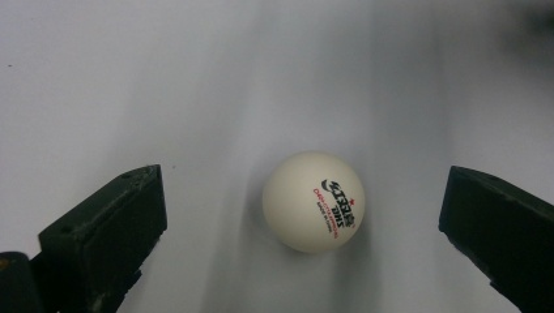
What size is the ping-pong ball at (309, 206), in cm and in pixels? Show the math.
True size ≈ 3.6 cm
Endpoints: (278, 238), (349, 167)
Apparent size = √((349 - 278)² + (238 - 167)²) = 100 px
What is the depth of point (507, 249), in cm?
6.3
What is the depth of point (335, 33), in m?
0.178
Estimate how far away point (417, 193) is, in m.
0.134
